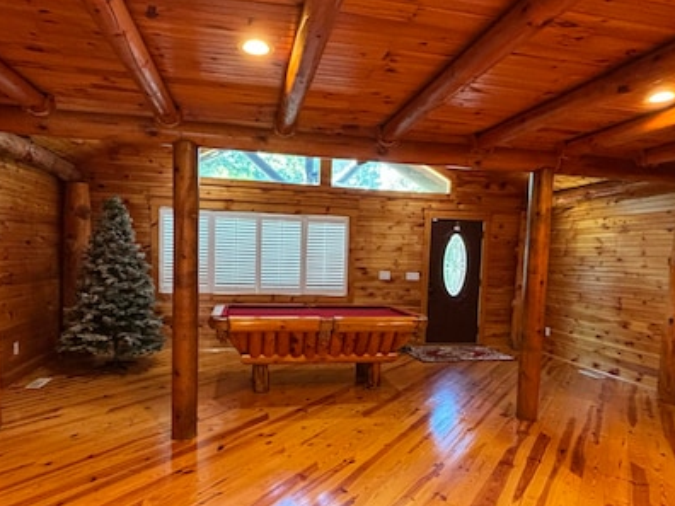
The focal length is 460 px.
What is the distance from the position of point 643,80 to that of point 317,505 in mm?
2713

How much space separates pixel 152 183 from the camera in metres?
6.00

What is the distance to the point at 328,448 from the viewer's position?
3.10m

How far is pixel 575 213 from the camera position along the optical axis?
6430 millimetres

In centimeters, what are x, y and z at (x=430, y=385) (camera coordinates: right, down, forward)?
(99, 144, 478)

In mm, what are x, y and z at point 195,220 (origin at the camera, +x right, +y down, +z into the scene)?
(-1028, -221, 3299)

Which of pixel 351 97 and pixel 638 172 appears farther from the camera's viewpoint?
pixel 638 172

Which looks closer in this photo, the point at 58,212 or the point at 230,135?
the point at 230,135

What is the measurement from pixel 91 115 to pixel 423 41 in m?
2.32

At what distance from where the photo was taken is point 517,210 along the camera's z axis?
713 centimetres

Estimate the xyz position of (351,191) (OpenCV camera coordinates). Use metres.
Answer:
(0.20, -0.86, 6.62)

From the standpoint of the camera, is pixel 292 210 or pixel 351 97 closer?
pixel 351 97

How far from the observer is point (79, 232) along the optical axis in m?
5.64

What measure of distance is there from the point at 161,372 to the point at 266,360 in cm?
156

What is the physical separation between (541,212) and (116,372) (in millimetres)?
4576

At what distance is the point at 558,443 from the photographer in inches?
131

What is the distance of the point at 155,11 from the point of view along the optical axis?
1.97 meters

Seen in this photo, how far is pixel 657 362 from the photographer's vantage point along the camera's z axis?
4.91 meters

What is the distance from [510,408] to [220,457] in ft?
8.77

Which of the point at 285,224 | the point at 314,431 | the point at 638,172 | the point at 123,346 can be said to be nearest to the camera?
the point at 314,431

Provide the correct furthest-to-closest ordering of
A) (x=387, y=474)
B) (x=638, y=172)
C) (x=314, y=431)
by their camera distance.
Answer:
1. (x=638, y=172)
2. (x=314, y=431)
3. (x=387, y=474)

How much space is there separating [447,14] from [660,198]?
443cm

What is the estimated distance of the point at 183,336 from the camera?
129 inches
